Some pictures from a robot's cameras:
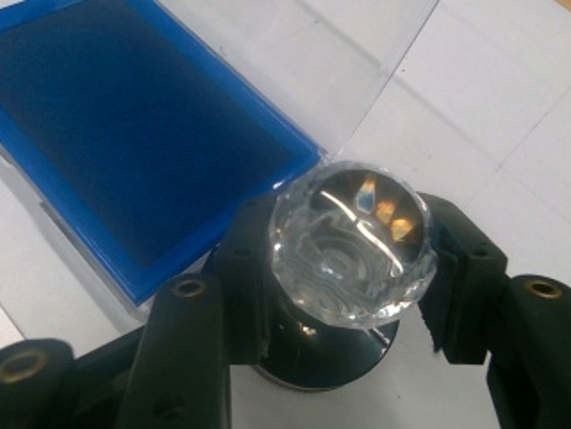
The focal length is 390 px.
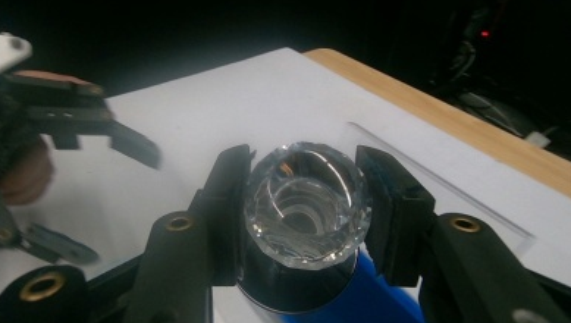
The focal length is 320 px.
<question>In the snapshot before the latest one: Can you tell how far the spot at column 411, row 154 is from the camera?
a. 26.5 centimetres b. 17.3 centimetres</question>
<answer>b</answer>
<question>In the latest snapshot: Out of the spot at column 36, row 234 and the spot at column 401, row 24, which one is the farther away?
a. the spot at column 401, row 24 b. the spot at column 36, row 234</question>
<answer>a</answer>
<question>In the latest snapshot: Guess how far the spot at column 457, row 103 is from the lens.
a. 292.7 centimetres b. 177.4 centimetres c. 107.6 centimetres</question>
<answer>b</answer>
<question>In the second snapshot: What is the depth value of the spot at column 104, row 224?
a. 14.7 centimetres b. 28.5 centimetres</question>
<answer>b</answer>
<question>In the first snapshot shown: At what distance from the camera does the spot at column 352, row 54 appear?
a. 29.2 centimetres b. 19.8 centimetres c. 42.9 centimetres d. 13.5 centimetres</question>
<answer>b</answer>
